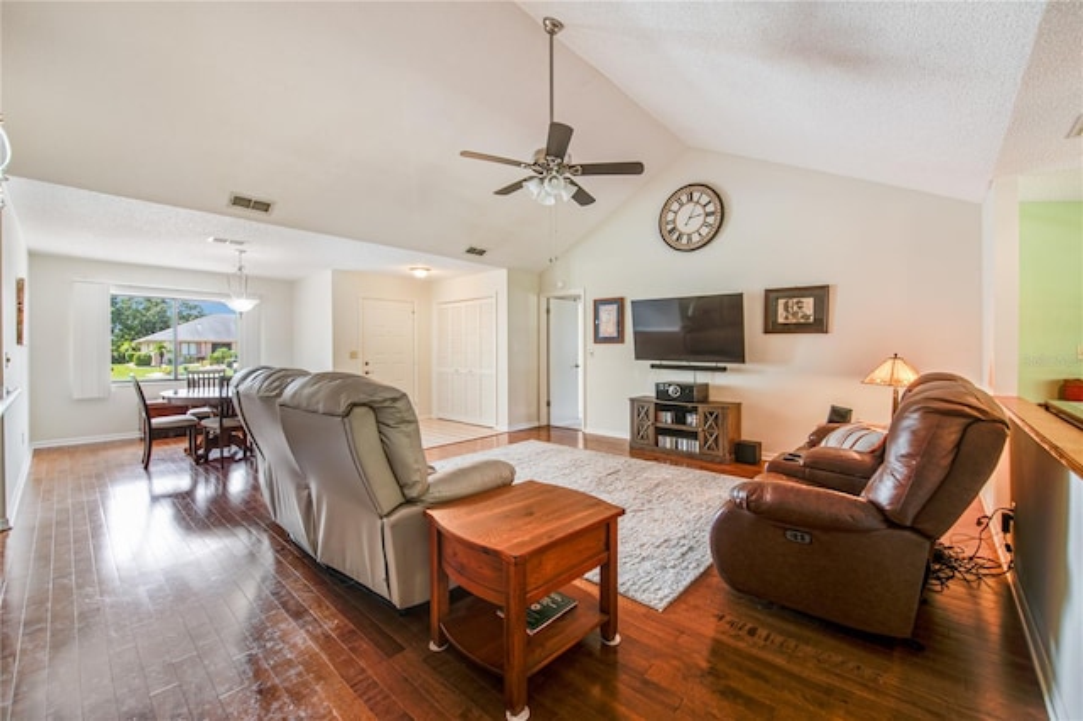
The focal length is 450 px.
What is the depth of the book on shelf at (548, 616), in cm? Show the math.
Endpoints: (526, 632), (577, 600)
Real size ~ 25.0 cm
Apparent size = sqrt((577 - 526)**2 + (632 - 600)**2) = 60 px
Depth = focal length * real size / apparent size = 450 * 25.0 / 60 = 187.5 cm
